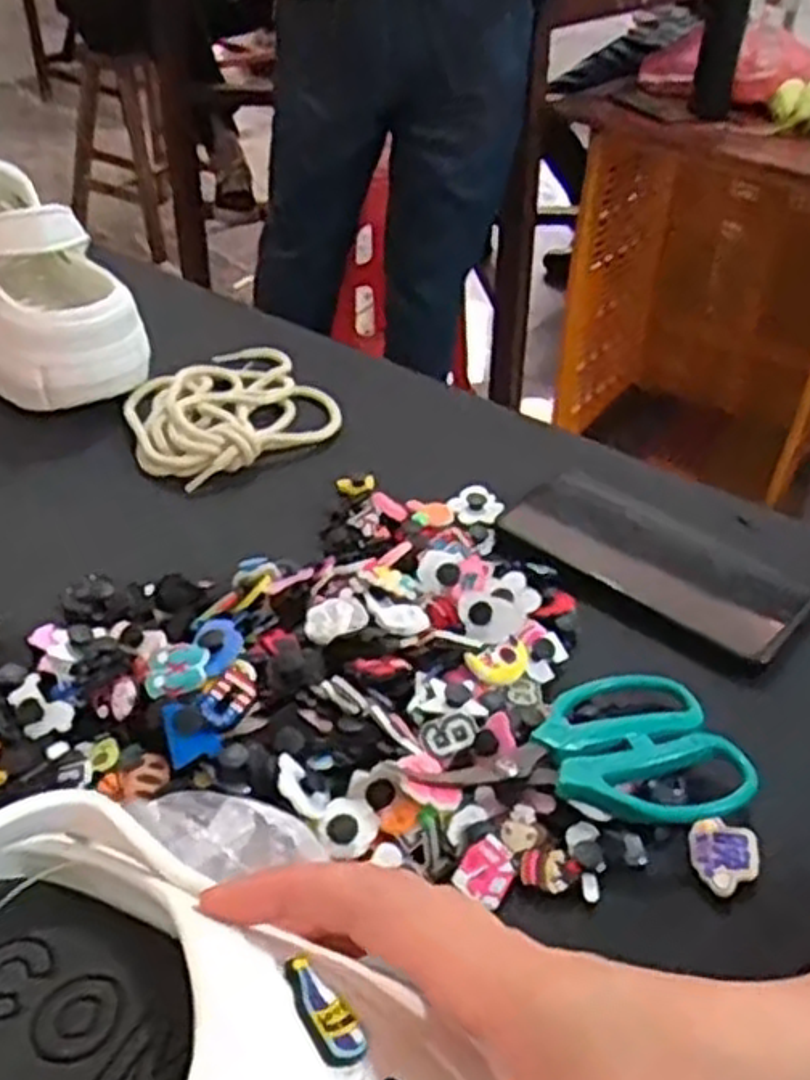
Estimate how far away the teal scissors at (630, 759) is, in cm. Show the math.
Edge pixels: (532, 746), (737, 746)
Actual span across the line of sight ≈ 8.5 cm
Span in the image = 737 - 532 = 205 px
Focal length ≈ 980 px
Depth = focal length * actual span / span in the image = 980 * 8.5 / 205 = 40.6 cm
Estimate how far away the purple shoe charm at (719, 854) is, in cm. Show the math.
Edge pixels: (723, 820), (723, 900)
Actual span across the line of sight ≈ 3.1 cm
Span in the image = 900 - 820 = 80 px
Depth = focal length * actual span / span in the image = 980 * 3.1 / 80 = 38.0 cm
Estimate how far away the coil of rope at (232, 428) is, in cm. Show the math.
Edge pixels: (138, 466), (329, 395)
Actual span across the line of sight ≈ 12.9 cm
Span in the image = sqrt((329 - 138)^2 + (466 - 395)^2) = 204 px
Depth = focal length * actual span / span in the image = 980 * 12.9 / 204 = 62.0 cm
